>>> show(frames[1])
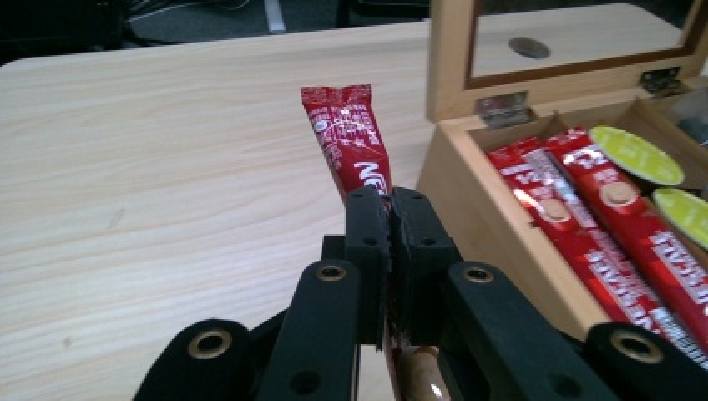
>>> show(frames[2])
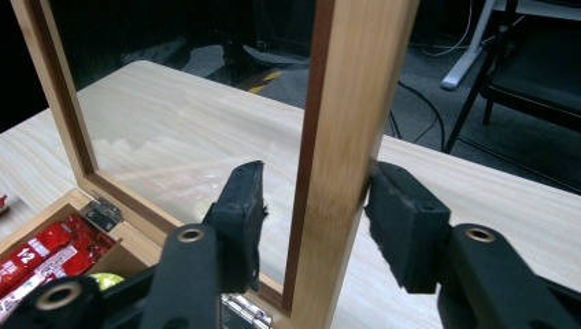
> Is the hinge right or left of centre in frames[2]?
left
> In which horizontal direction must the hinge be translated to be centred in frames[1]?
left
